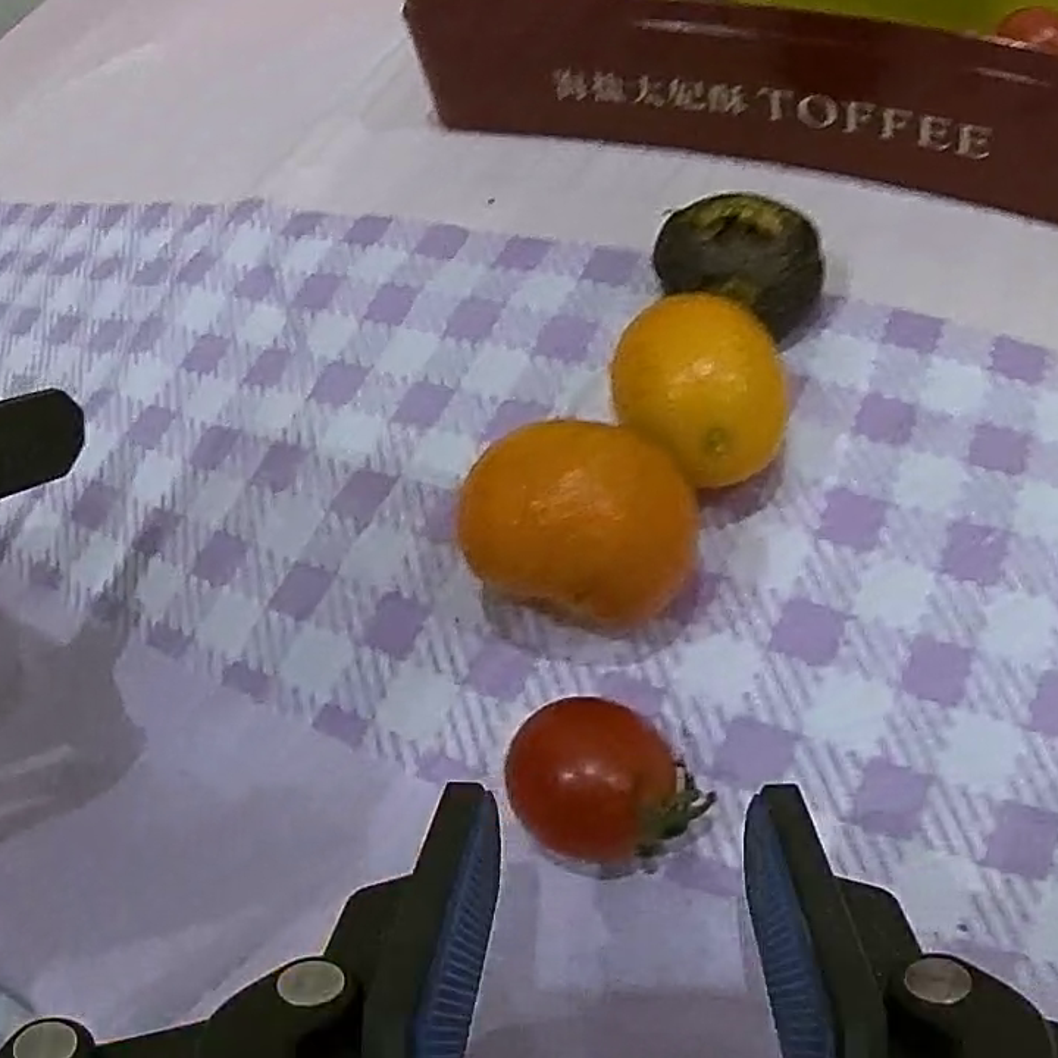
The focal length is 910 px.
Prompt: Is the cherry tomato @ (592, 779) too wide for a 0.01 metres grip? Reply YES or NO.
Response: YES

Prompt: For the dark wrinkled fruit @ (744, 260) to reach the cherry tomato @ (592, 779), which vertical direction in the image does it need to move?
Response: down

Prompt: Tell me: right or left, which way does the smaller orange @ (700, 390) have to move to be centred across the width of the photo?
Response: left

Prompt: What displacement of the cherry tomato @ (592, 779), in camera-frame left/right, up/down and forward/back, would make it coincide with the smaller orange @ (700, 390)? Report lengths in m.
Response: right 0.019; up 0.066; forward 0.023

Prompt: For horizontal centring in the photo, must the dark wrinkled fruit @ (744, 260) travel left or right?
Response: left

